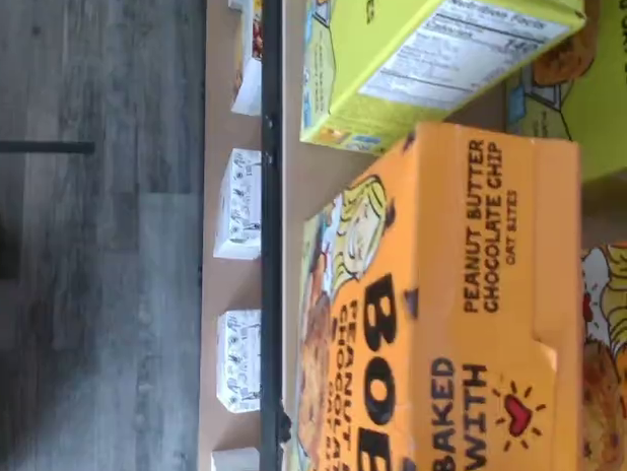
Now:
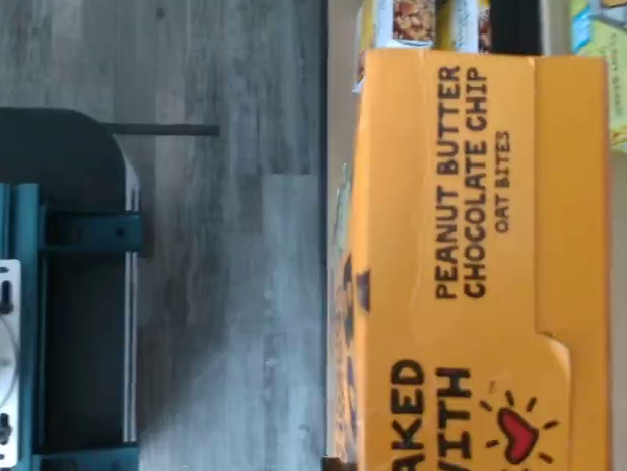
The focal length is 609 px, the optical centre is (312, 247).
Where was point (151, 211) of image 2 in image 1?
[17, 230]
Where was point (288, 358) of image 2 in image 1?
[163, 382]
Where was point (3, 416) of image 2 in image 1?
out of view
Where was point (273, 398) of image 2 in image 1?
[146, 424]
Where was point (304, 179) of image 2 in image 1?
[185, 198]
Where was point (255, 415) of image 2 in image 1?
[126, 443]
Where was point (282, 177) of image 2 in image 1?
[161, 195]
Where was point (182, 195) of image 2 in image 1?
[52, 213]
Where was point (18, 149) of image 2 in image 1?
out of view
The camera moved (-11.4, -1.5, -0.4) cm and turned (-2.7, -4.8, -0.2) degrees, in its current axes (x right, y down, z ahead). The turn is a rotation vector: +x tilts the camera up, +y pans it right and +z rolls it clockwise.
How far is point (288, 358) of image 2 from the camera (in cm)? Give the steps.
Same point in image 1: (163, 382)
Lens distortion: small
Corrected for the turn = (163, 382) rotated by (2.7, 4.8, 0.2) degrees = (217, 350)
Parallax in x = 217 − 288 = -71 px
Pixels from centre = 217 − 312 = -95 px
Depth = (focal length × move right − pixels from centre × move ahead) ÷ parallax = (609 × (-11.4) − (-95) × (-0.4)) ÷ (-71) = (-6942.6 − 38) ÷ (-71) = -6980.6 ÷ (-71) = 98.3 cm
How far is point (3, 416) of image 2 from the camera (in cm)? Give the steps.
Same point in image 1: out of view, so can't triangulate
Depth by eye ≈ 53.3 cm
